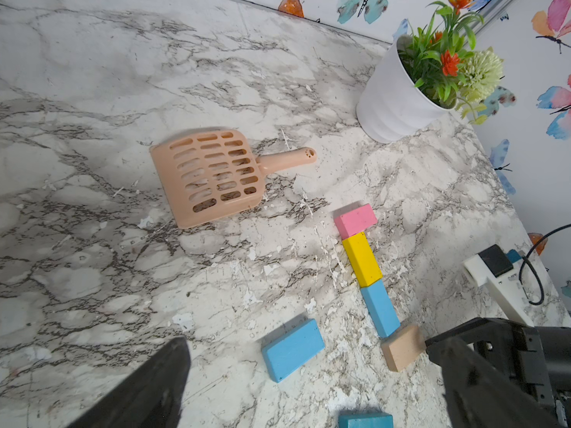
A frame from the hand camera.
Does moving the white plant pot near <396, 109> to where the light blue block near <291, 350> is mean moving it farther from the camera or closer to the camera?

Closer.

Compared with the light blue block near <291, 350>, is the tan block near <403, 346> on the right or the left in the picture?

Right.

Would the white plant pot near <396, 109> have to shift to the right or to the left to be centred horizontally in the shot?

Left.

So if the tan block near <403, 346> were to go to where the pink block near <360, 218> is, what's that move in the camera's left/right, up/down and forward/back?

Left by 1.7 in; up by 5.5 in; forward by 1.7 in.

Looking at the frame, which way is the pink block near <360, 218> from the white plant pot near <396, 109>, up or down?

Down.

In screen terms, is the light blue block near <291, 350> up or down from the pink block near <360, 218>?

Down.

